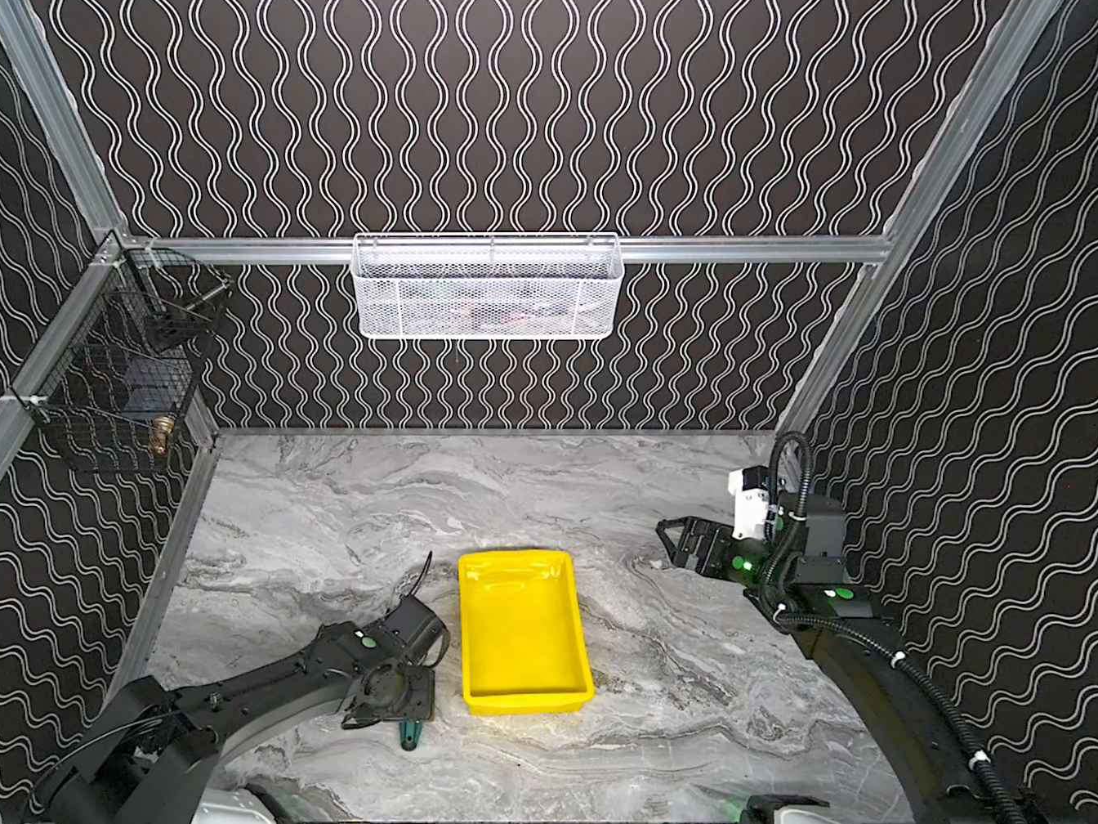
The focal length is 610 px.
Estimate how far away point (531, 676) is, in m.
0.906
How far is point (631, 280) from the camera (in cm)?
103.0
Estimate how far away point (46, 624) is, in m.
0.807
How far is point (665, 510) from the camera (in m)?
1.125
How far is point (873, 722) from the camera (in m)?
0.516
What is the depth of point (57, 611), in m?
0.815
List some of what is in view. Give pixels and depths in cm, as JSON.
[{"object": "yellow plastic bin", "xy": [523, 636], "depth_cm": 93.5}]
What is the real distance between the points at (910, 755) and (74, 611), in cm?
97.9
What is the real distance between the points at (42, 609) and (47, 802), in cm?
44.2
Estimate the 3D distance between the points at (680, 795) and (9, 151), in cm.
118.0
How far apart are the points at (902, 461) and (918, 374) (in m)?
0.130
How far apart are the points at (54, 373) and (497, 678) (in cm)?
71.7
